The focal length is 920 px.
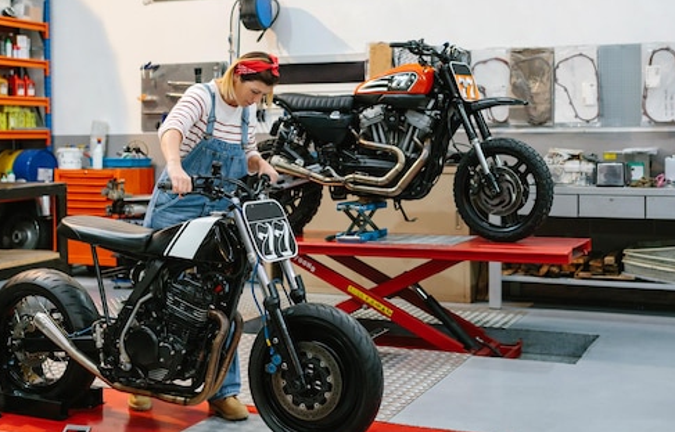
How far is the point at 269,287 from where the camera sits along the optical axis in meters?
3.29

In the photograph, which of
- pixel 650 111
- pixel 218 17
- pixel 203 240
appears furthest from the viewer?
pixel 218 17

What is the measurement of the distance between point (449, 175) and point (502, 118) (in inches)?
26.4

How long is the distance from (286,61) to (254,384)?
4.72m

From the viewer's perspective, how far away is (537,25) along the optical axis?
22.4ft

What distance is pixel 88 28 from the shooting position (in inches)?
336

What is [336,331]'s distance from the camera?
3174mm

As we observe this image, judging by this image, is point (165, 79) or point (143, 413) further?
point (165, 79)

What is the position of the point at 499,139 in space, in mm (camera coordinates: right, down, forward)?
(905, -430, 5142)

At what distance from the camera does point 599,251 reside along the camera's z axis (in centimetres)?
660

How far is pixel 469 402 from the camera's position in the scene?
4.09m

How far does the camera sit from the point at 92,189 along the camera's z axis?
7850 millimetres

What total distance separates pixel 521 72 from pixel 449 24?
72 centimetres

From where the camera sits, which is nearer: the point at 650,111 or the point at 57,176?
the point at 650,111

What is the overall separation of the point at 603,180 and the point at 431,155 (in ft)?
5.15

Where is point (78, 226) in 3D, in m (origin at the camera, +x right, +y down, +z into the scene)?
(-1.02, 0.04, 3.60)

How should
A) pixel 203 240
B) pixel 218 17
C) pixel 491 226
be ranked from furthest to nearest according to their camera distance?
pixel 218 17, pixel 491 226, pixel 203 240

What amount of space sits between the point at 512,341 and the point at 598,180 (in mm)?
1497

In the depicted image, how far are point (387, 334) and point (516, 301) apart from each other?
1.64 metres

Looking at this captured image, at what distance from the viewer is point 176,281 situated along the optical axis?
3.41m

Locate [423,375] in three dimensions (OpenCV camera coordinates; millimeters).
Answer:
(423, 788, 4557)

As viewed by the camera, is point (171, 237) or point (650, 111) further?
point (650, 111)

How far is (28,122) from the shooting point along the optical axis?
8465mm
